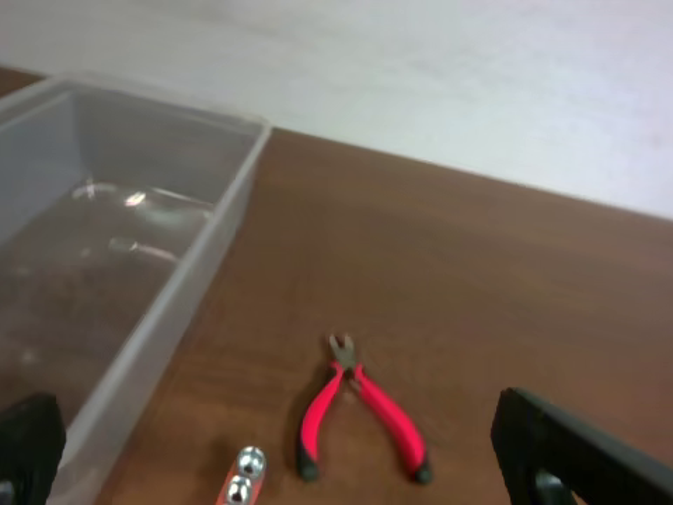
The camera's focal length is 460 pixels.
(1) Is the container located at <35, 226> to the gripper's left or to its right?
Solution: left
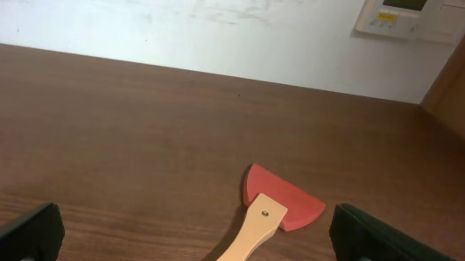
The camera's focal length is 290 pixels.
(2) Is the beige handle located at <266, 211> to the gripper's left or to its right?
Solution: right
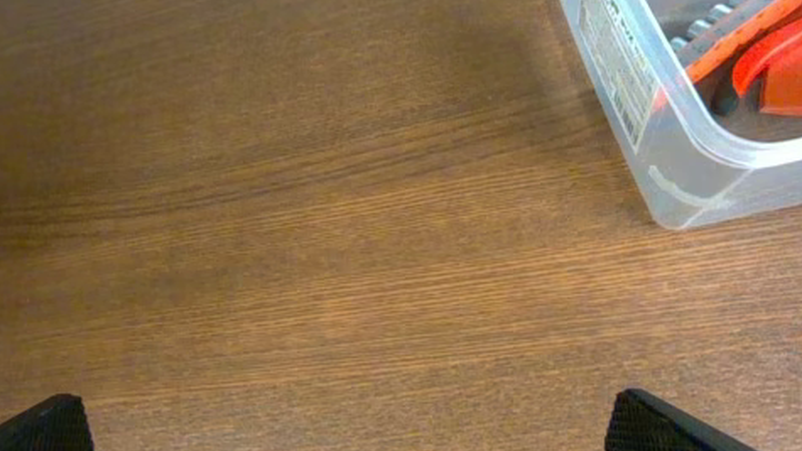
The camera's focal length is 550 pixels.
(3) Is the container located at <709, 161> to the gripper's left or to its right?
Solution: right
